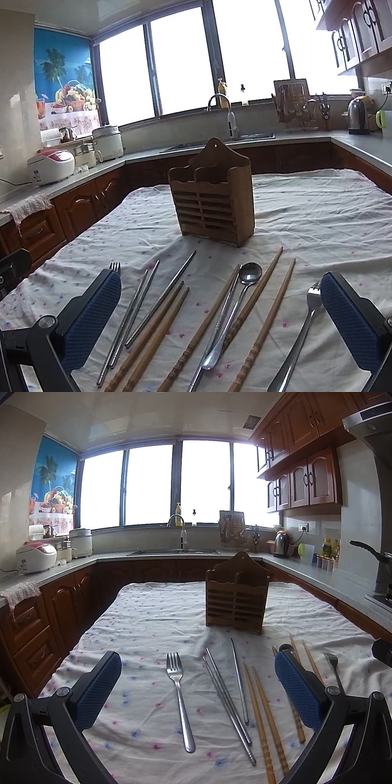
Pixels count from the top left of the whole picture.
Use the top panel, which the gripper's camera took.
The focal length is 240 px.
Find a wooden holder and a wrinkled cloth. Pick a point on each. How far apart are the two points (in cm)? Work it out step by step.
Wooden holder: pixel (214, 199), depth ≈ 41.3 cm
Wrinkled cloth: pixel (350, 230), depth ≈ 39.5 cm
Difference in the image plane ≈ 25.7 cm
Depth difference = 41.3 - 39.5 = 1.8 cm
Distance = √(difference in the image plane² + depth difference²) = √(25.7² + 1.8²) = 25.8 cm
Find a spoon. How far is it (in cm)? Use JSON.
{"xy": [233, 314], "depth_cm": 26.4}
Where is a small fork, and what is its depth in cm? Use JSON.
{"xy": [296, 347], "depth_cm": 20.1}
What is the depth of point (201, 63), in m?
2.003
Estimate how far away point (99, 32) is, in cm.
196.1
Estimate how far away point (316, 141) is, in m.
1.341
